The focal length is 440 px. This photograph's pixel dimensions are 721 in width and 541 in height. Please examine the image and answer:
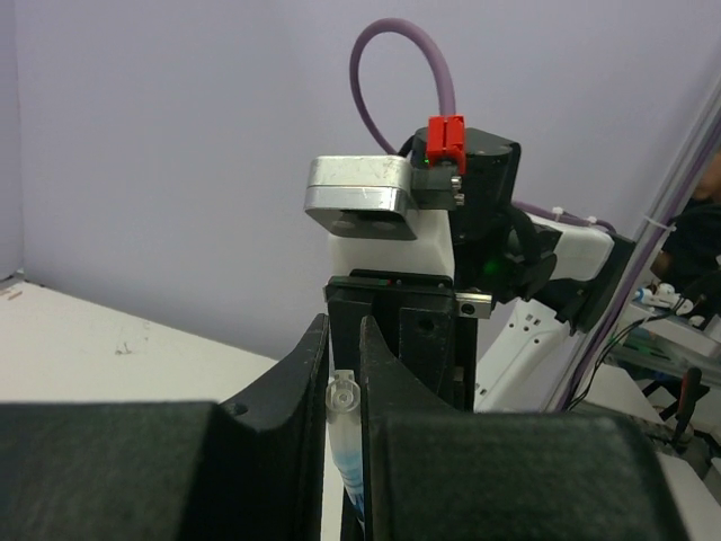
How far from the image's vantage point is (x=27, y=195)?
0.78 meters

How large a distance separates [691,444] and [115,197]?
1239 millimetres

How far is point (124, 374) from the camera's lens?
655 mm

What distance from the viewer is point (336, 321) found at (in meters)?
0.19

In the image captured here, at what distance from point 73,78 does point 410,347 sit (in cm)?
79.2

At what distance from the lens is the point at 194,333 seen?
84.3 centimetres

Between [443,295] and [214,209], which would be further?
[214,209]

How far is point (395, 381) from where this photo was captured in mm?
93

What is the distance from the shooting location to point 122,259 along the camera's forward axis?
80.8 centimetres

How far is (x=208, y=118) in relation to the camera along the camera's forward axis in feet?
2.29

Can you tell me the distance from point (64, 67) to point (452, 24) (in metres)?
0.61

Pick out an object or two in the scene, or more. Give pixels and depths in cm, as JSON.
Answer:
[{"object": "blue pen", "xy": [344, 396], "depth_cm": 12.3}]

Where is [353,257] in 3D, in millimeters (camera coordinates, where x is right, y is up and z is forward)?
(-7, 7, 202)

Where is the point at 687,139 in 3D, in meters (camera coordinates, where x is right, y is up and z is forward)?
(0.459, 0.193, 0.623)

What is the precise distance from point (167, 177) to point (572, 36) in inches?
25.96

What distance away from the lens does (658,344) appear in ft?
4.29

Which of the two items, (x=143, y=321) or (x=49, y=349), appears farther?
(x=143, y=321)

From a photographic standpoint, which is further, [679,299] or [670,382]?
[670,382]
